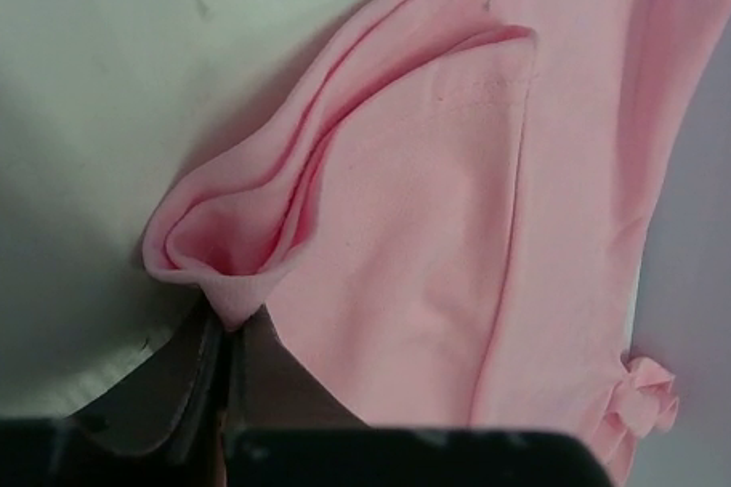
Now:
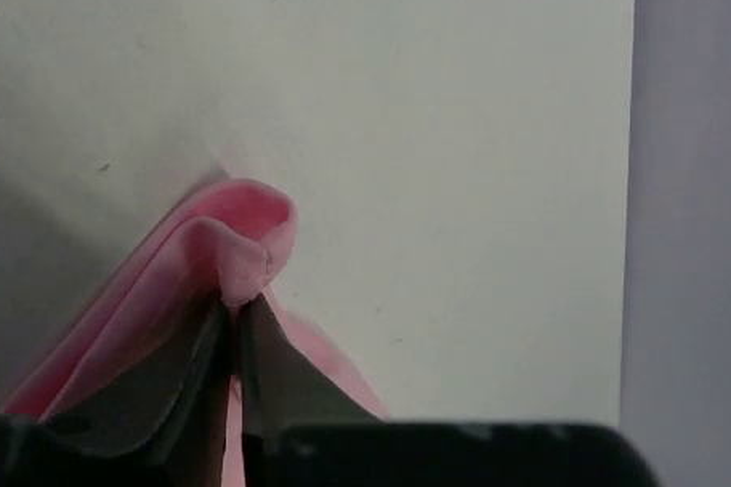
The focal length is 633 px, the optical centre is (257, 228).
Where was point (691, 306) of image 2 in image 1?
[690, 414]
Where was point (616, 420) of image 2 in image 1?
out of view
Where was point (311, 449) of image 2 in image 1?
on the gripper
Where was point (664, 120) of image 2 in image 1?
[677, 236]
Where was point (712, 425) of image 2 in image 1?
out of view
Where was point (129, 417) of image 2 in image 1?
on the gripper
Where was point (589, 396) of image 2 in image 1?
out of view
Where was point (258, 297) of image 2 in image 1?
on the gripper
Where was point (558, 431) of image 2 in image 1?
on the gripper
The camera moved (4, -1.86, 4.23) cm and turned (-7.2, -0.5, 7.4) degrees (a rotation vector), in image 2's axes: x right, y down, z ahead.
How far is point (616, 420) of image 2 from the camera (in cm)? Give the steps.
Same point in image 1: out of view, so can't triangulate
Depth by eye ~ 72.4 cm
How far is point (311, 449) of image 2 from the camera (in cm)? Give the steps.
Same point in image 1: it moves with the camera, so can't triangulate
Depth by eye ~ 3.2 cm
